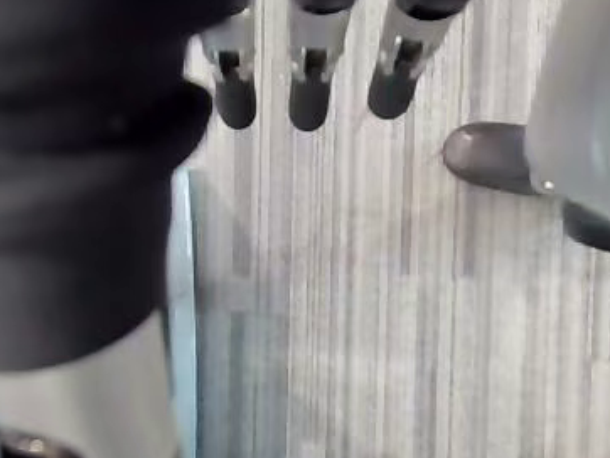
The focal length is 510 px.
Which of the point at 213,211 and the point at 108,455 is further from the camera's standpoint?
the point at 213,211

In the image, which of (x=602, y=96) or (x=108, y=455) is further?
(x=602, y=96)

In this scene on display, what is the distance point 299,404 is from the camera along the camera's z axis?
2.121ft

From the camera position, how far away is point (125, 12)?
0.04m

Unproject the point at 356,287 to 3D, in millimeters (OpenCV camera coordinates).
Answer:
(60, 68, 603)

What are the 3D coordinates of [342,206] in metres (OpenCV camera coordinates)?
(0.045, -0.027, 0.602)

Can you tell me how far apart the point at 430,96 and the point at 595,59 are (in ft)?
1.25

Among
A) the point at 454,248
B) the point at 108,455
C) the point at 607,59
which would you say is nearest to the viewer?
the point at 108,455

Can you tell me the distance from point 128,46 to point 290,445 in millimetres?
672

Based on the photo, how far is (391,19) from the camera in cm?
12.7

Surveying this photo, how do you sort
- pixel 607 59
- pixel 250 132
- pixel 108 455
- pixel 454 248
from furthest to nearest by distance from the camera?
1. pixel 250 132
2. pixel 454 248
3. pixel 607 59
4. pixel 108 455

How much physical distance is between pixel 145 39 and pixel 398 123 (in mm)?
543

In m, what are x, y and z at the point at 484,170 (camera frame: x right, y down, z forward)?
(0.178, -0.058, 0.505)

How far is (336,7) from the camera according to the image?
109 mm

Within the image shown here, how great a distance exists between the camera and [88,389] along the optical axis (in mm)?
57

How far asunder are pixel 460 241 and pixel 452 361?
0.424 feet

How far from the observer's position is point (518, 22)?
0.51m

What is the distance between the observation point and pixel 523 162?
0.47 m

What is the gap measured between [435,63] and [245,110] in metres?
0.45

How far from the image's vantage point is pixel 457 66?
1.752 feet

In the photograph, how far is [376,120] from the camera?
1.899 feet

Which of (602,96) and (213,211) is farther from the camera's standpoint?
(213,211)

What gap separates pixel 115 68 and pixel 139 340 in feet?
0.10
